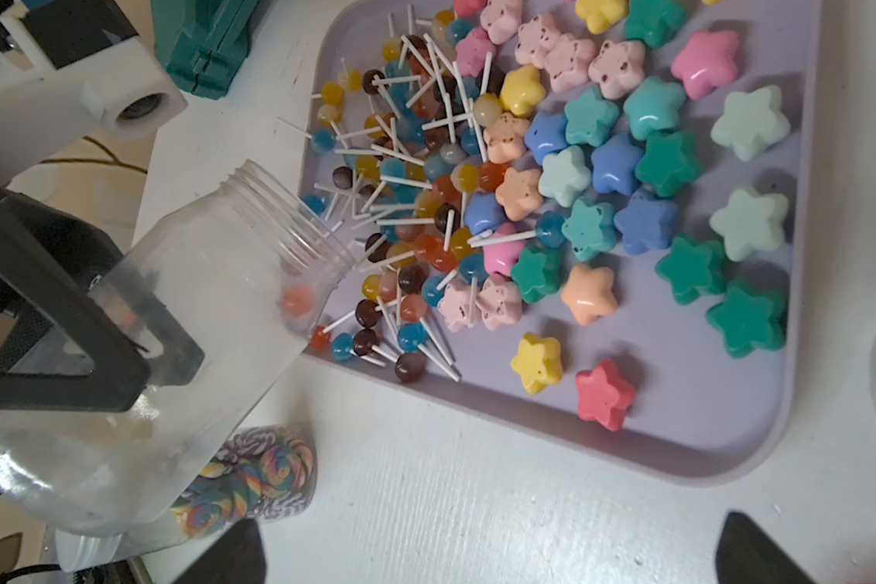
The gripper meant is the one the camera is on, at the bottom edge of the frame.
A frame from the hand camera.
### What is the depth gap between the gripper fingertips and the candies at pixel (519, 195), along the approach direction only?
(A) 502 mm
(B) 340 mm
(C) 156 mm
(D) 231 mm
C

### Please give the horizontal and the vertical move that line up the jaws with the candies at pixel (519, 195). In mm, please.
Right: 17 mm, up: 6 mm

### Which way should I jog the tool to line it up with the lavender tray at pixel (695, 426), left or right?
(A) left
(B) right
B

### How far away from the viewer does the lavender tray at pixel (695, 426) sit?
(A) 101 mm
(B) 186 mm
(C) 345 mm
(D) 54 mm
B

